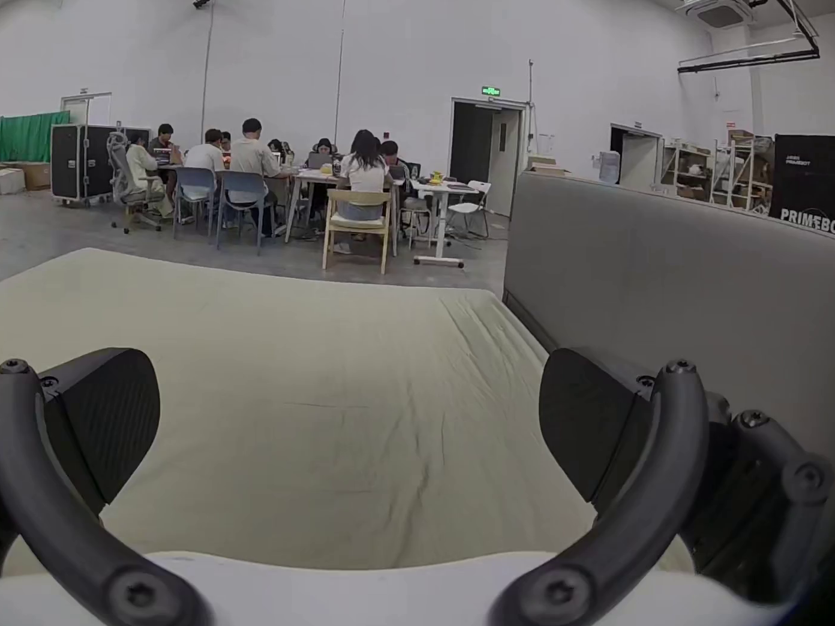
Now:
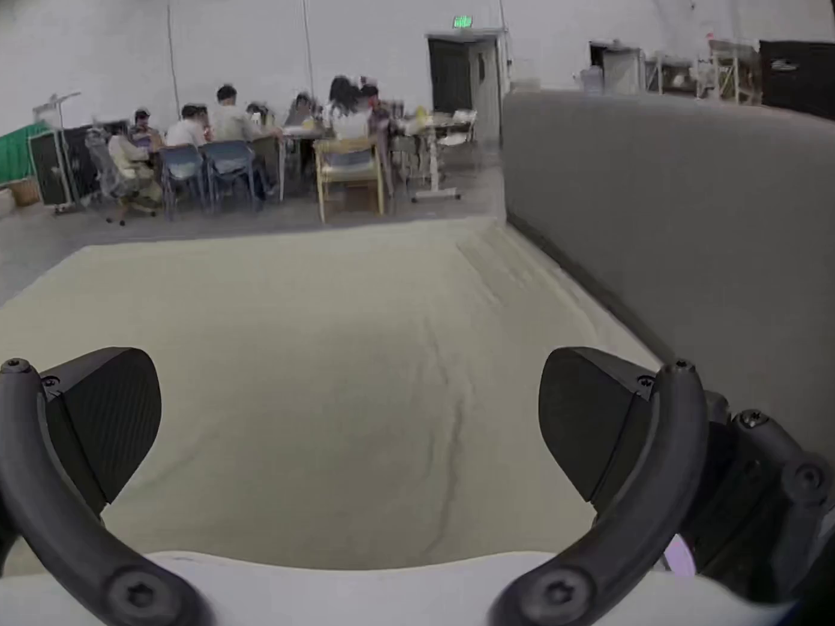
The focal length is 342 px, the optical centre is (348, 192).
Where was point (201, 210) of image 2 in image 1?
[206, 235]
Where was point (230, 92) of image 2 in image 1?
[256, 125]
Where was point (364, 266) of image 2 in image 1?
[358, 320]
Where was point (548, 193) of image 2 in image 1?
[547, 276]
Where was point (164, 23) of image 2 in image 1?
[204, 42]
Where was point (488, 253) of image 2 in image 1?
[480, 326]
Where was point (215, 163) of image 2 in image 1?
[229, 192]
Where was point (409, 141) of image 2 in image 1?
[421, 203]
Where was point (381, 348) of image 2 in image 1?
[362, 401]
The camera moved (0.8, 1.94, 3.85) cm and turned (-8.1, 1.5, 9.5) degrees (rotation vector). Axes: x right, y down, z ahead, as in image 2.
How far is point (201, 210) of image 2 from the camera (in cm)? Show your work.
Same point in image 1: (206, 235)
Lens distortion: too large to triangulate
Estimated depth ≈ 376.6 cm
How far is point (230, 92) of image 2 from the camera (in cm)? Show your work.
Same point in image 1: (256, 125)
Lens distortion: small
With the camera's turn undone = (256, 125) rotated by (8.1, -1.5, -9.5) degrees = (228, 90)
Shift in x = 228 − 230 = -2 px, too small to triangulate
Estimated depth ≈ 323.6 cm
